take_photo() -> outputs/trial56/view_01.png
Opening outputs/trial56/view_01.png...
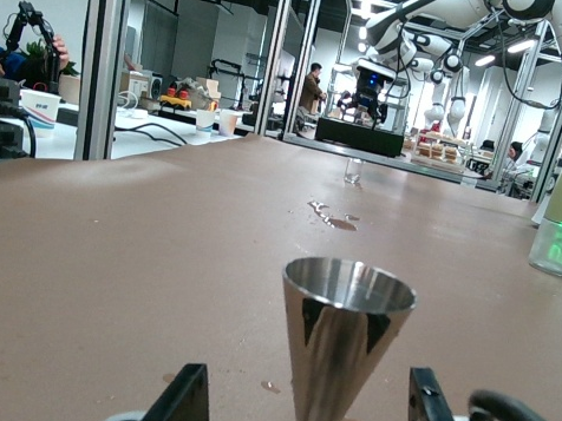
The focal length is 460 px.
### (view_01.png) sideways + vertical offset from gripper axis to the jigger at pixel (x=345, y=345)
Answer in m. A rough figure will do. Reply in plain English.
Correction is 0.01 metres right and 0.03 metres up.

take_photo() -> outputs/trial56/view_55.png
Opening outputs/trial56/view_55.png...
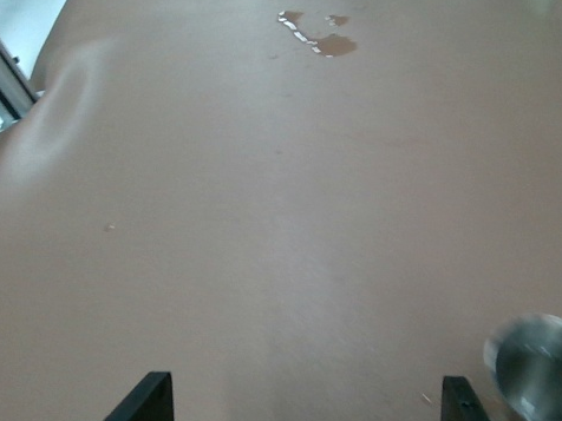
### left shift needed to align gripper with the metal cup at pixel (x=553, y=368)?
no

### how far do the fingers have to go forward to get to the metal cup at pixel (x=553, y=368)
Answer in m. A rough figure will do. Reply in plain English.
0.05 metres from the fingertips.

